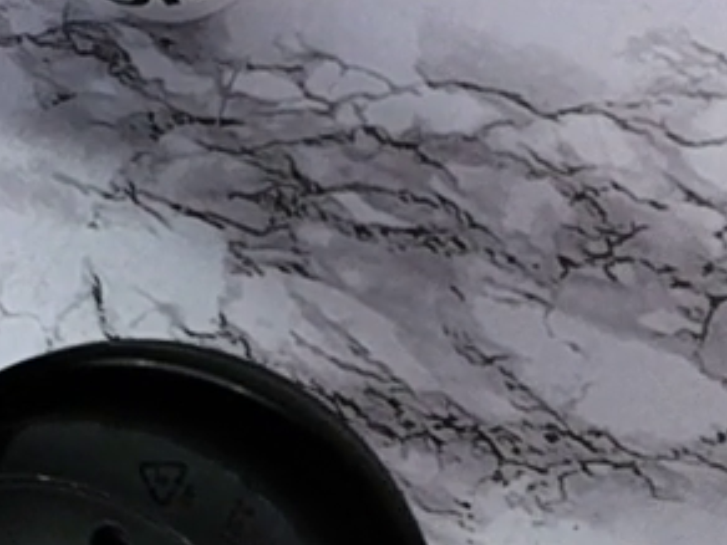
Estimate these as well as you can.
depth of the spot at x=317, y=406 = 11 cm
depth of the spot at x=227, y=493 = 10 cm
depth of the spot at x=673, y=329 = 21 cm
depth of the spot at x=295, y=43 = 24 cm
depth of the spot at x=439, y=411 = 22 cm
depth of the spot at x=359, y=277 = 23 cm
